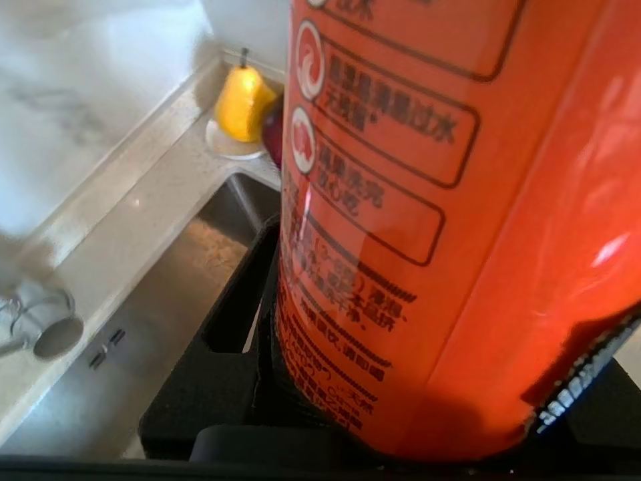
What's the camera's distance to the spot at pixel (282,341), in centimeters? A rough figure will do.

Around 8 centimeters.

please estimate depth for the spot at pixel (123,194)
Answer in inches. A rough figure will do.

Close to 22 inches.

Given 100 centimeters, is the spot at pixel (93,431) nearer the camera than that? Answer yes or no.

Yes

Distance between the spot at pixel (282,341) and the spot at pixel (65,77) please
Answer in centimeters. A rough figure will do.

Roughly 47 centimeters.

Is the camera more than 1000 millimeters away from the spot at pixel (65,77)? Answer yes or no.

No

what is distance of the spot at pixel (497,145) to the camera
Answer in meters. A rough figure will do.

It's 0.04 meters away.

